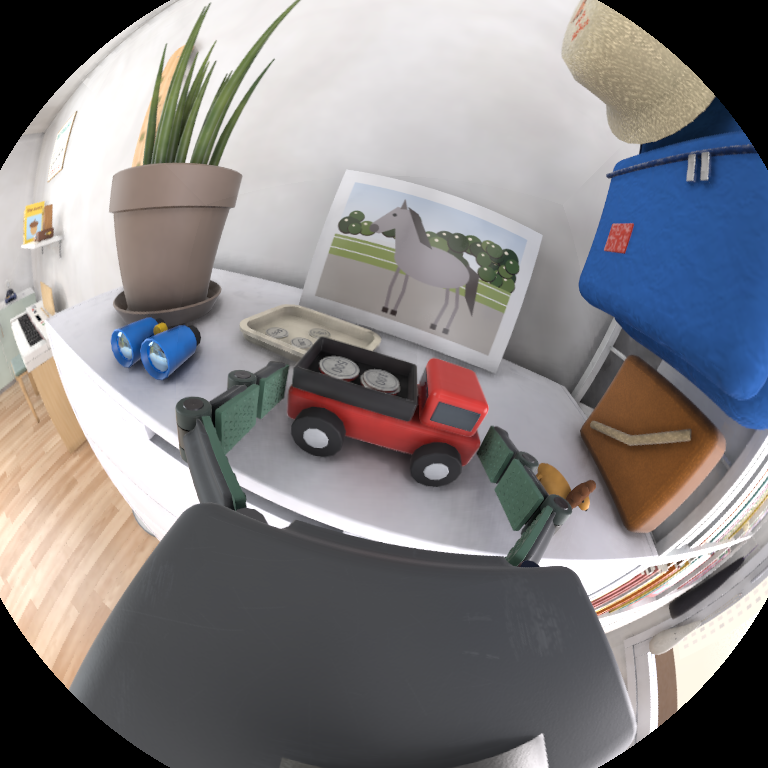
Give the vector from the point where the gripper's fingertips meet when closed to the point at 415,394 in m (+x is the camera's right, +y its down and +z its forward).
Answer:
(0.015, -0.013, -0.016)

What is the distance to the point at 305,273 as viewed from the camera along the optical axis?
44.8 cm

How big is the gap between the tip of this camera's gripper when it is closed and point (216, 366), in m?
0.15

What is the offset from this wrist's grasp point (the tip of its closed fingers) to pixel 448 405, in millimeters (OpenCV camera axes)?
(33, -7, -26)

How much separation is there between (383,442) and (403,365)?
5.7 cm

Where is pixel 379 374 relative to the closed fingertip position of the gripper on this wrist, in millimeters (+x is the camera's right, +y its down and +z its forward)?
(-6, -25, 3)

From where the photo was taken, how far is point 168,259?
0.18m

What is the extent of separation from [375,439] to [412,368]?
2.26 inches

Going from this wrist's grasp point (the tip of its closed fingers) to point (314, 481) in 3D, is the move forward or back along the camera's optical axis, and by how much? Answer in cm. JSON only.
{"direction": "back", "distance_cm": 2.8}

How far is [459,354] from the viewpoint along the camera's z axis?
0.35 meters

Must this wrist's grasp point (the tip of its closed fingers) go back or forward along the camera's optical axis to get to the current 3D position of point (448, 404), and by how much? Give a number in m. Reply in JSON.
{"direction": "back", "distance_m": 0.026}

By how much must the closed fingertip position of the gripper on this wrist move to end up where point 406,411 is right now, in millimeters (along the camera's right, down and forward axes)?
(10, -3, -22)

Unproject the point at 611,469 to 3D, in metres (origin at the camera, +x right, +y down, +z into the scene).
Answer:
(0.244, 0.092, 0.200)

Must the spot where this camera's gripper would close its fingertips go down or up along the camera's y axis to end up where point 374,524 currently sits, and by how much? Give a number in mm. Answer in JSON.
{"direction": "down", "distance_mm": 57}

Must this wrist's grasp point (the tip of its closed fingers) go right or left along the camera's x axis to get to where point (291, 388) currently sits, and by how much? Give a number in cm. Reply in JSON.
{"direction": "left", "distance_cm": 5.7}

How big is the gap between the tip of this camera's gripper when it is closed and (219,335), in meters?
0.20

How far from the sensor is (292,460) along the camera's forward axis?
5.86 inches

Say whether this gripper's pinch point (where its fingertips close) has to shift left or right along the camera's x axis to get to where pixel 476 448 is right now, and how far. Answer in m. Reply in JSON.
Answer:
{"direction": "right", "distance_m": 0.055}

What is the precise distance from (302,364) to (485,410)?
10.9 centimetres

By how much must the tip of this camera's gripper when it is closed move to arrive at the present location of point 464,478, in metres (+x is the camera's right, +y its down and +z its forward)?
(0.055, 0.049, 0.006)
